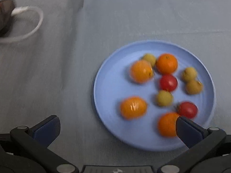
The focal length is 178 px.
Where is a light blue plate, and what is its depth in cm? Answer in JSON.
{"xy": [109, 86], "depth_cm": 29.5}
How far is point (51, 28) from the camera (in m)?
0.27
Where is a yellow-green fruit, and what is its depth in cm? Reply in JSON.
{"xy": [164, 97], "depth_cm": 26.9}
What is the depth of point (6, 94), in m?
0.17
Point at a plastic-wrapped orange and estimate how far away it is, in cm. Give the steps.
Pixel: (141, 71)
Endpoints: (130, 76), (151, 66)
Apparent size = √((151 − 130)² + (76 − 66)²) = 23 px
Real size ≈ 3.8 cm
Distance from the camera = focal length × real size ÷ apparent size = 178 × 3.8 ÷ 23 = 29.4 cm
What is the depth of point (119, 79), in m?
0.30
